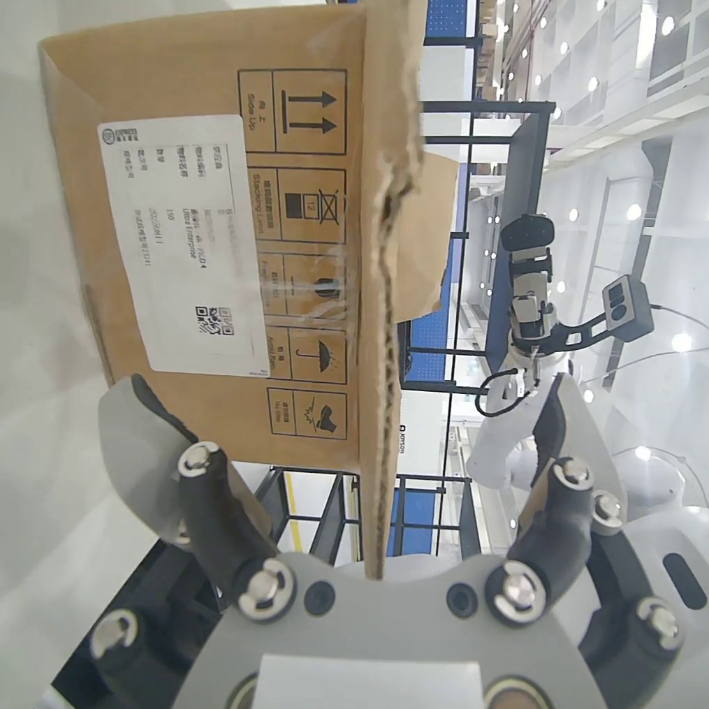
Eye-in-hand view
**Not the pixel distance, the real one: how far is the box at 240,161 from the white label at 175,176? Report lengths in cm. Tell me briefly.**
About 3.4 centimetres apart.

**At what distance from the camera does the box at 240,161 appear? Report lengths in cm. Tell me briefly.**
It's roughly 14.8 centimetres from the lens.

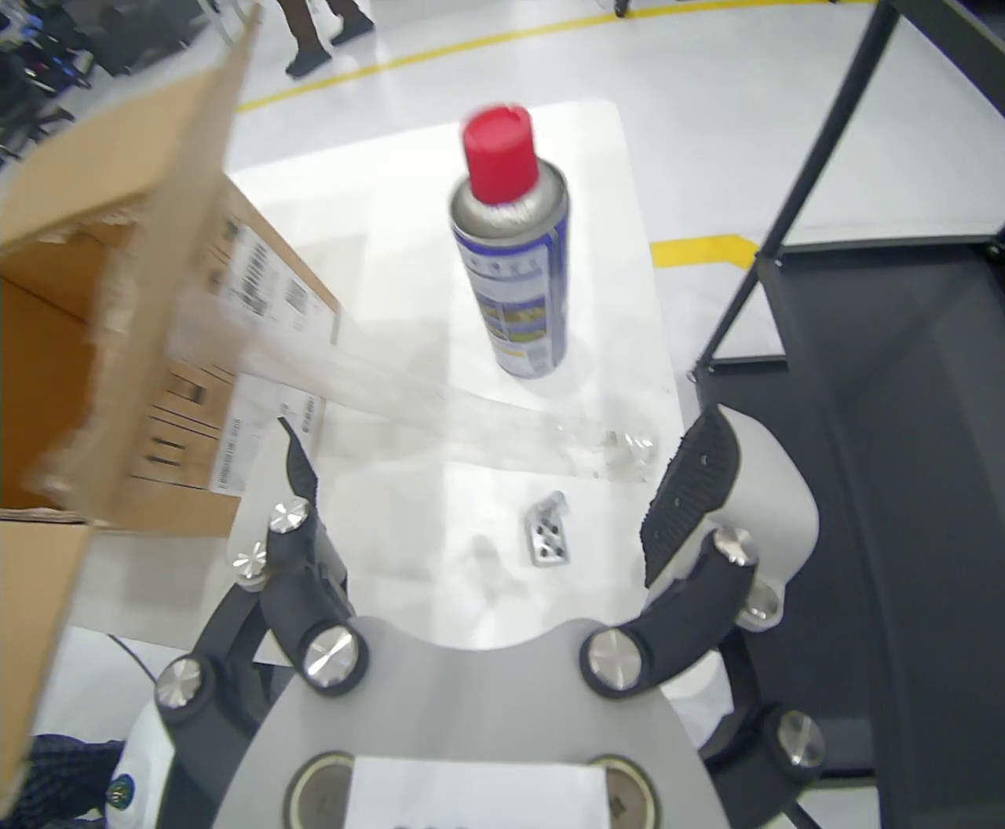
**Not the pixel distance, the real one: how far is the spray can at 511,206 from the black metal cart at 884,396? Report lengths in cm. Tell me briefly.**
About 55.8 centimetres apart.

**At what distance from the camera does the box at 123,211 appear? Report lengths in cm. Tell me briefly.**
It's roughly 26.5 centimetres from the lens.

